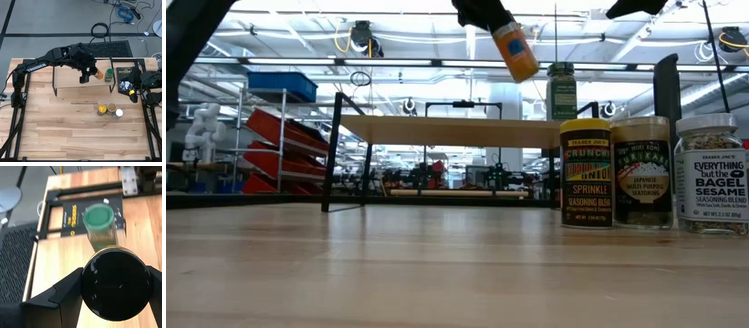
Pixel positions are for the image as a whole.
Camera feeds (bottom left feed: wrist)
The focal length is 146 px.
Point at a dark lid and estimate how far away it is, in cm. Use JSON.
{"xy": [115, 284], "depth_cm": 8.6}
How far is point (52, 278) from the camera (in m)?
0.289
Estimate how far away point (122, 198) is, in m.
0.488
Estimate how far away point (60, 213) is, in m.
0.541
